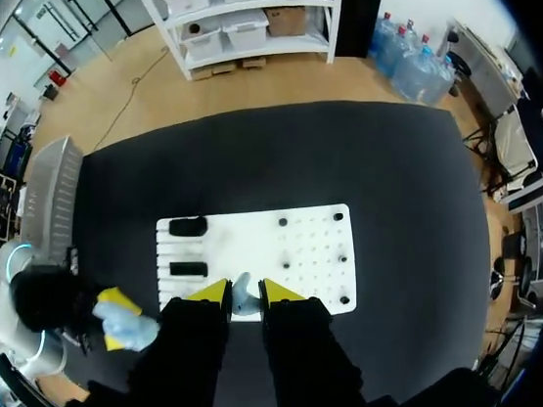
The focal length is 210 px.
From where the picture was taken, the flat white perforated board at (315, 244) is about 281 millimeters away.
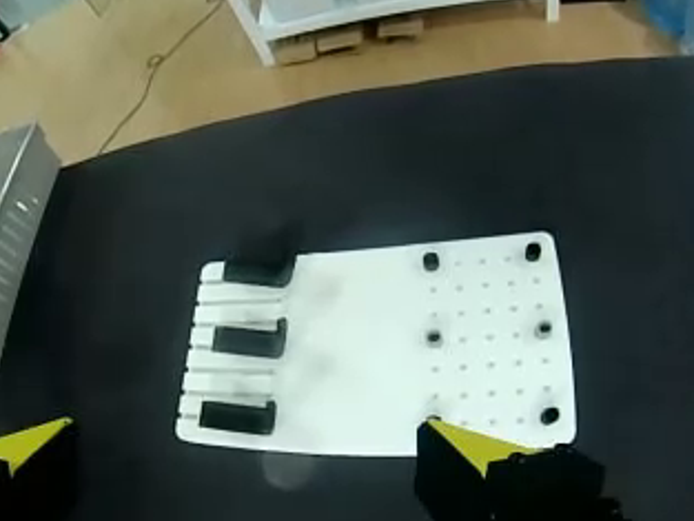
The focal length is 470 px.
From where the picture was taken, pixel (125, 225) is about 468 millimeters away.
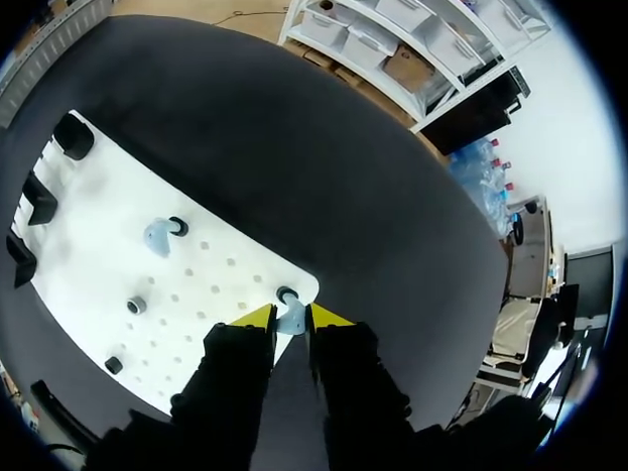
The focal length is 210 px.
From where the picture was taken, pixel (432, 101) is about 1288 millimeters away.
